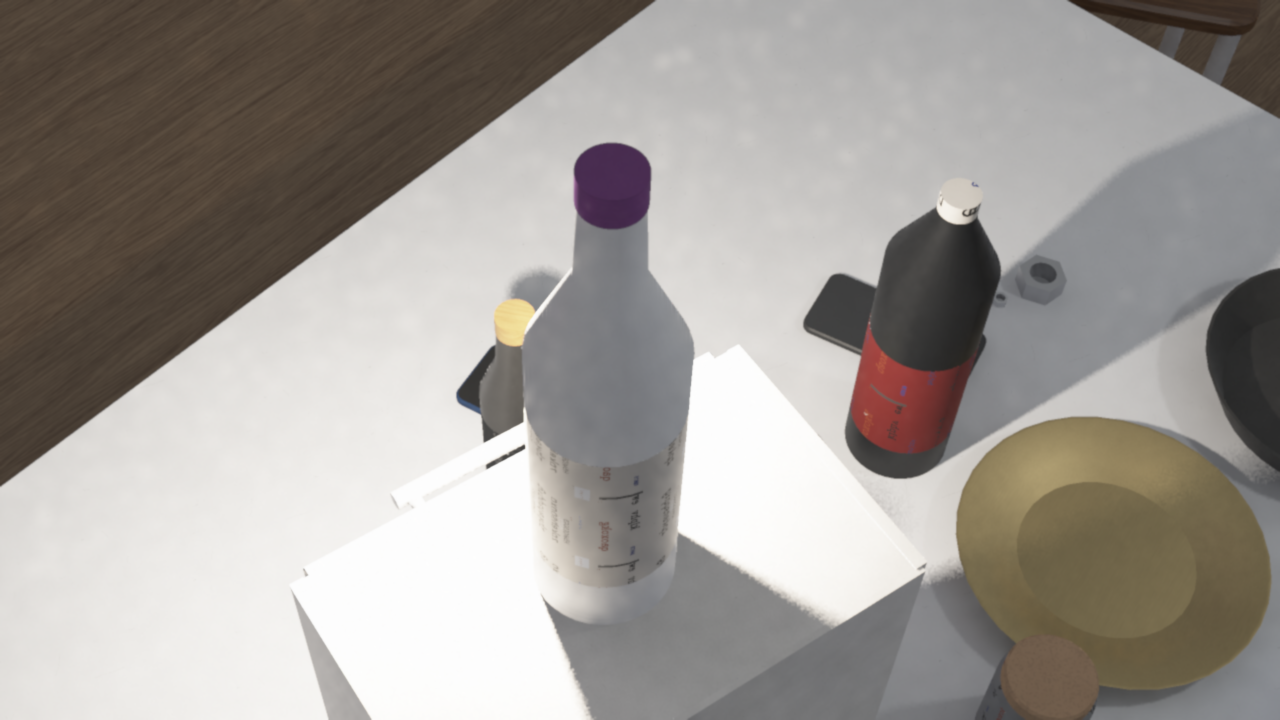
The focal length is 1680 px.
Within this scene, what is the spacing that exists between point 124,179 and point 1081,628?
1.821 m

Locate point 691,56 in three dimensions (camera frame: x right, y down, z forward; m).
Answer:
(0.053, -0.311, 1.716)

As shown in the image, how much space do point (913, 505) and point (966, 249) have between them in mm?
278

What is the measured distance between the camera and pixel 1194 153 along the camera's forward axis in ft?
5.433

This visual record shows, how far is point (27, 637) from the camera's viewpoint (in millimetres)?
1309

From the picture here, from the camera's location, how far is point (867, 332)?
4.367ft

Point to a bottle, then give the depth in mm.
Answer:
(923,336), 1261 mm

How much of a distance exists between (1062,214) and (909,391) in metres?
0.380

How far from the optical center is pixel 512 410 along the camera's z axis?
4.169 feet

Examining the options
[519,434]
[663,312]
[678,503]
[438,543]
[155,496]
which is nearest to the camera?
[663,312]

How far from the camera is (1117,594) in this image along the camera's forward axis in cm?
135.5

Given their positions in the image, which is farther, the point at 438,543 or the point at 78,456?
the point at 78,456

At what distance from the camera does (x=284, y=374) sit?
146.5cm

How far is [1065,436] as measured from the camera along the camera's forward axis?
1.428m

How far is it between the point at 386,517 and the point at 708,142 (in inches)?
20.21

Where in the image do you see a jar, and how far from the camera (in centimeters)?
(1042, 682), 119.6 centimeters

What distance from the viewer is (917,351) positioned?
1.277 meters

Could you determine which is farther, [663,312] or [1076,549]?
[1076,549]

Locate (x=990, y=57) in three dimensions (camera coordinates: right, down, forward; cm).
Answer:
(36.2, -31.2, 172.9)
